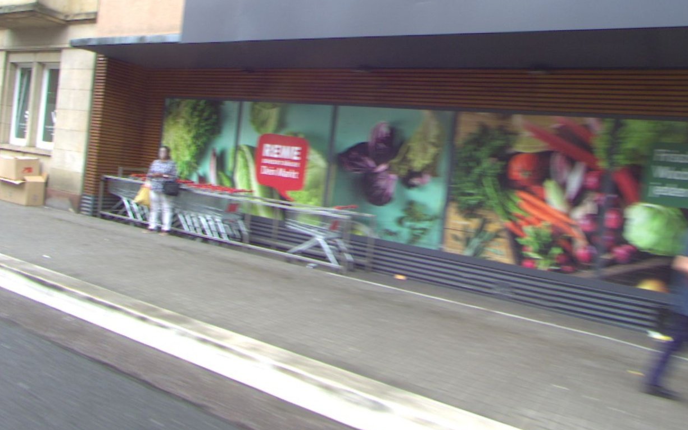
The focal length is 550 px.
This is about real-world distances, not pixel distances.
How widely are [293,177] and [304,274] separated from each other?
2338mm

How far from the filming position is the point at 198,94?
11.1 meters

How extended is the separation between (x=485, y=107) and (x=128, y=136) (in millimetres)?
7595

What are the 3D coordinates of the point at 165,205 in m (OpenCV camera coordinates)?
(-3.21, -0.17, 9.97)

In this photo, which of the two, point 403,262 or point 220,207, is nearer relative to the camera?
point 403,262

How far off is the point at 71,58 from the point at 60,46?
484mm

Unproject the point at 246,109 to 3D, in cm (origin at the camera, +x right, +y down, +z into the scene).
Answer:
(-186, -194, 1051)

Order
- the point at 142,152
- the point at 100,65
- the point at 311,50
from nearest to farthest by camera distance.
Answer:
the point at 311,50 < the point at 100,65 < the point at 142,152

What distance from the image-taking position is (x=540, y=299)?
7.68m

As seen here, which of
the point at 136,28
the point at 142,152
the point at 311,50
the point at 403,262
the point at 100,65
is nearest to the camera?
the point at 311,50

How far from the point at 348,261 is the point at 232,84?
166 inches

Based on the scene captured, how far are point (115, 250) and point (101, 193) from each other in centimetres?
359

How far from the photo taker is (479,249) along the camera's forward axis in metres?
8.12

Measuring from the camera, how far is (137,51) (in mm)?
9924

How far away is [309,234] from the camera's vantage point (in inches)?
346

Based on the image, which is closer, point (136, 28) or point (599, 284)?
point (599, 284)

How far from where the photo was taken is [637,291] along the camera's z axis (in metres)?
7.00

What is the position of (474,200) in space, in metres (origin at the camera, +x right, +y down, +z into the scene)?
(1.92, -0.21, 8.15)

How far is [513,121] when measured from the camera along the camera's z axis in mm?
7841

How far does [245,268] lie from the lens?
8.01 metres

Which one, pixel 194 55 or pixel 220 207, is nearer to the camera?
pixel 194 55

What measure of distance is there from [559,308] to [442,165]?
99.8 inches

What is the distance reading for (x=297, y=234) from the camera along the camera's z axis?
9.84 m
